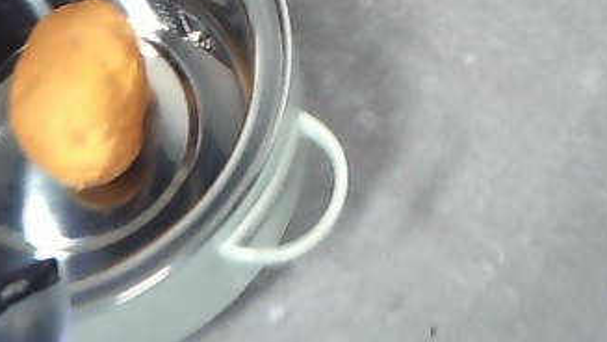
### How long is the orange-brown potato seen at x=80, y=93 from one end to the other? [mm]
91 mm

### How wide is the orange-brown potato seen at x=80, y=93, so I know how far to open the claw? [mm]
63 mm

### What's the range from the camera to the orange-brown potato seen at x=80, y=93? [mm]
389 mm

